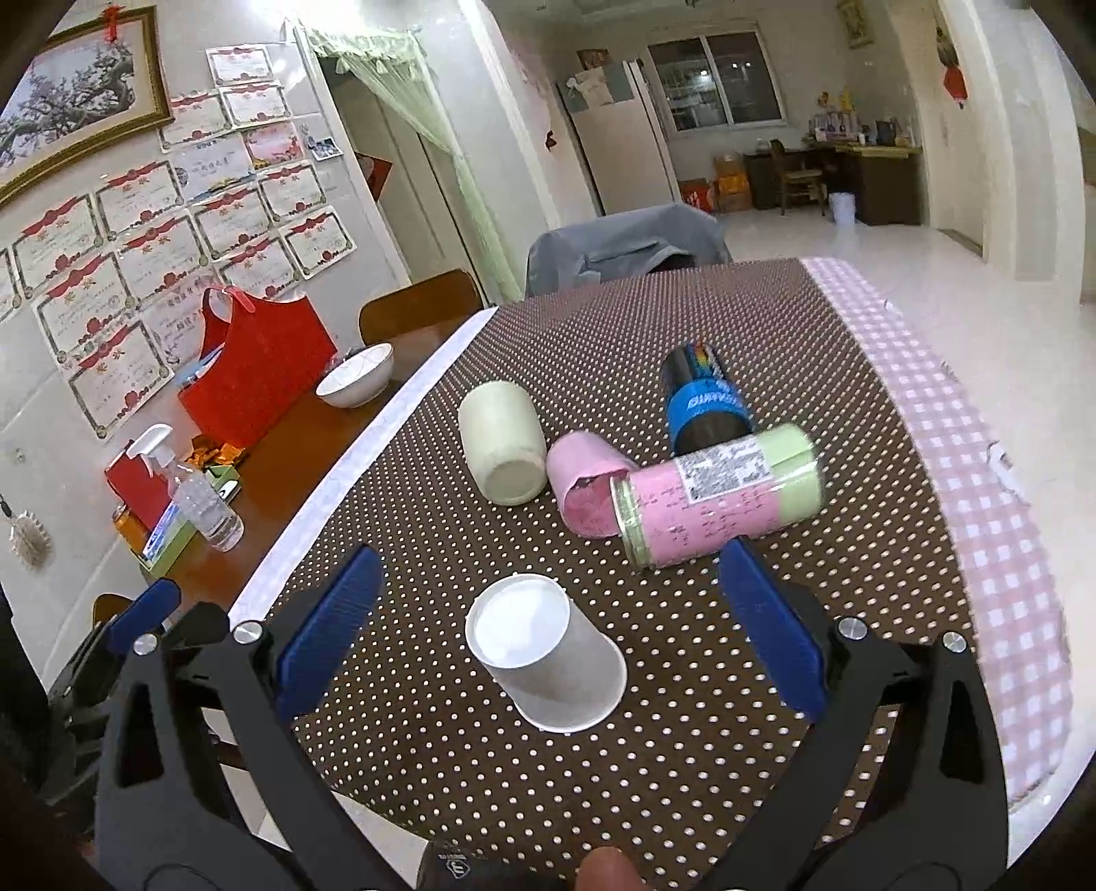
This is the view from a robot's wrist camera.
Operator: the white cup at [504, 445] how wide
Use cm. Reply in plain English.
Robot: Edge to edge, the white cup at [504, 445] spans 6.9cm.
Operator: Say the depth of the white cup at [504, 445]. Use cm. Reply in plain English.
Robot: The white cup at [504, 445] appears at a camera distance of 34.5cm.
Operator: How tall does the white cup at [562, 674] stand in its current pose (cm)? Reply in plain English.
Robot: In this pose, the height of the white cup at [562, 674] is 8.7cm.
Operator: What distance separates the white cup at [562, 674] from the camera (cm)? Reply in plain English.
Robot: In camera coordinates, the white cup at [562, 674] has a depth of 17.2cm.
